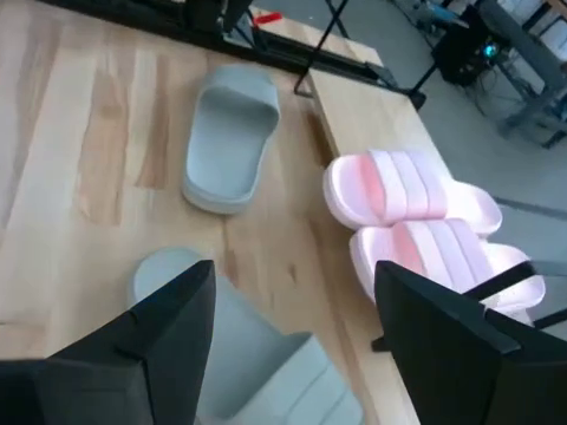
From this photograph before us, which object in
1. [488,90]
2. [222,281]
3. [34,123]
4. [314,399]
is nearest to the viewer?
[314,399]

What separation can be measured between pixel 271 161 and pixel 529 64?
3296 millimetres

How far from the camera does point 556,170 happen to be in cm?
308.5

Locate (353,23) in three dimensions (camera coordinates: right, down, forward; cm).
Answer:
(59.0, -159.8, 324.9)

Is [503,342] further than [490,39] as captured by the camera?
No

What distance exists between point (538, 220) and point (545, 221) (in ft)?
0.242

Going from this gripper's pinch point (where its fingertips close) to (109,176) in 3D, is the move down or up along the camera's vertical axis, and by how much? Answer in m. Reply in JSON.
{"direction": "up", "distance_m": 0.054}

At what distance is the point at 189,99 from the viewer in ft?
1.620

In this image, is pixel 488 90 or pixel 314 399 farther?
pixel 488 90

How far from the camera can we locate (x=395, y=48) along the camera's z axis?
129.11 inches

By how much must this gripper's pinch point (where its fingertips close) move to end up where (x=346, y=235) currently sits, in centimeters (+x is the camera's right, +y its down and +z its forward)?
(6.9, 1.0, 35.9)

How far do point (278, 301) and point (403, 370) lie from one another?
28.8 centimetres

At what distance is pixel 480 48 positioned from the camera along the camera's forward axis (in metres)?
3.191

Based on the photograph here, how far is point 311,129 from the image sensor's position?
0.569 metres

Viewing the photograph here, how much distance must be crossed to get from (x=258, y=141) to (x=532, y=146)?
3.442m

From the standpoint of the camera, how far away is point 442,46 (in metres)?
3.448

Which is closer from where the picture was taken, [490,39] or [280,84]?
[280,84]

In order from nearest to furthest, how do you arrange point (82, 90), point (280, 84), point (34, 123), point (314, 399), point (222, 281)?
point (314, 399) < point (222, 281) < point (34, 123) < point (82, 90) < point (280, 84)

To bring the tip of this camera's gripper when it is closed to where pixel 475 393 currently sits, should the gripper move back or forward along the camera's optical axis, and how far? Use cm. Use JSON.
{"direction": "back", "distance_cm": 4.1}

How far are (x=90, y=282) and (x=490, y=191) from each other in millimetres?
2621

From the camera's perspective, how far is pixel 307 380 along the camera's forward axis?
27.6 centimetres

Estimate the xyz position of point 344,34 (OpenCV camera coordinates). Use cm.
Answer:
(47.5, -139.5, 302.5)

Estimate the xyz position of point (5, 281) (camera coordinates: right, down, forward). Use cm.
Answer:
(-21.1, 5.2, 28.2)

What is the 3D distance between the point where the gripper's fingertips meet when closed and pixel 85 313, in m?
0.253

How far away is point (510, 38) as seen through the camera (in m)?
3.060

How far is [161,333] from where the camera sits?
64mm

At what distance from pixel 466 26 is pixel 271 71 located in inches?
132.95
